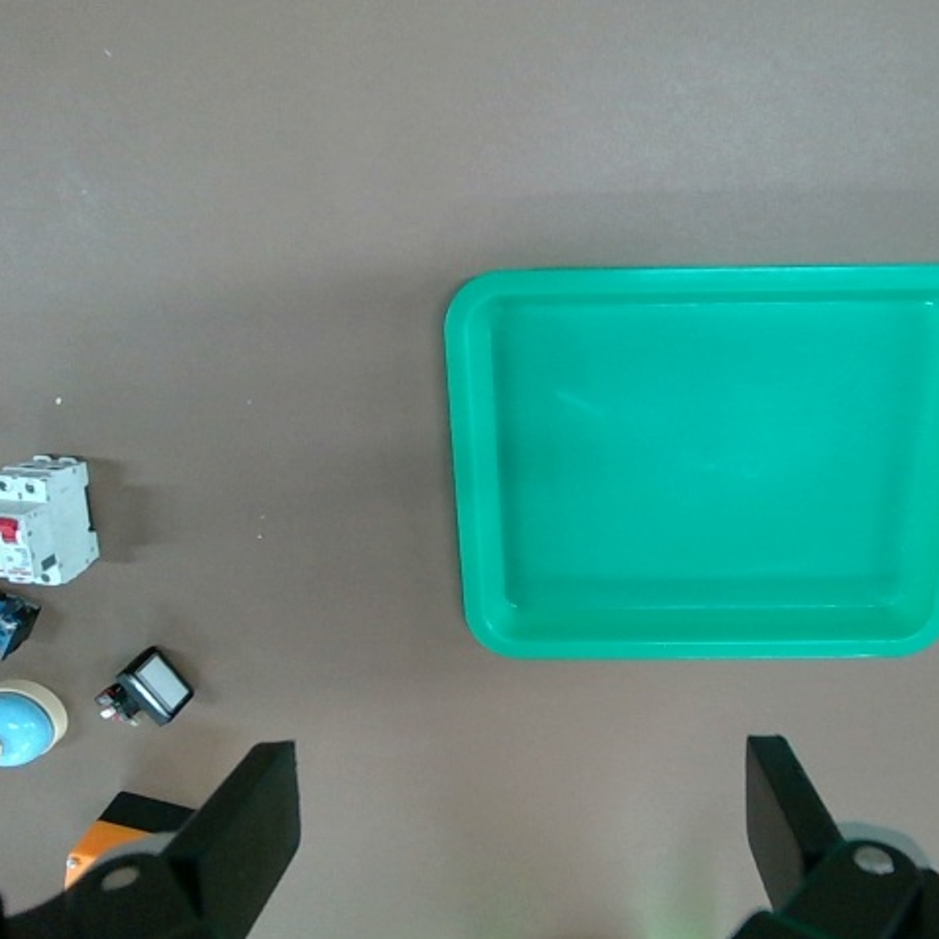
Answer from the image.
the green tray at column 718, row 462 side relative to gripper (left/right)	right
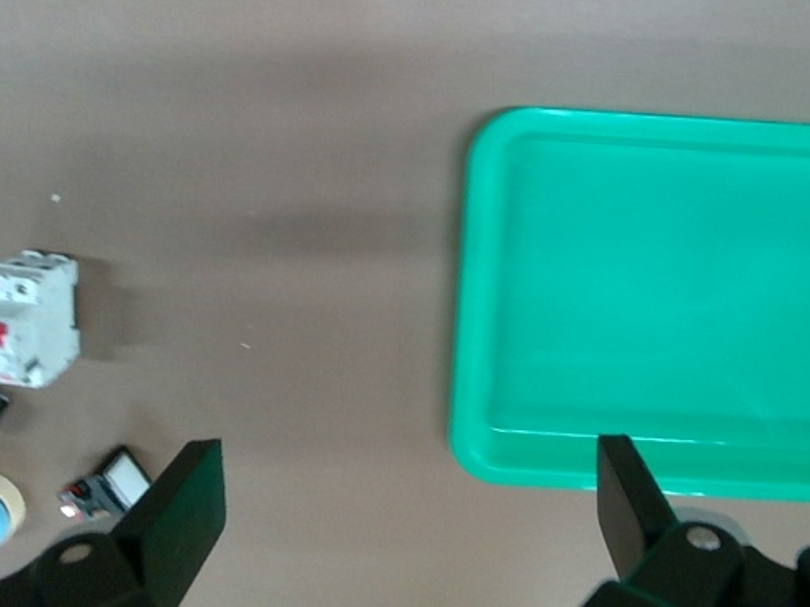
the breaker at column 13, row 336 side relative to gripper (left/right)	left
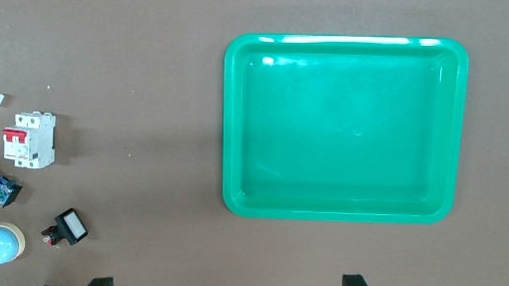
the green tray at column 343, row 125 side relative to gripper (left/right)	right
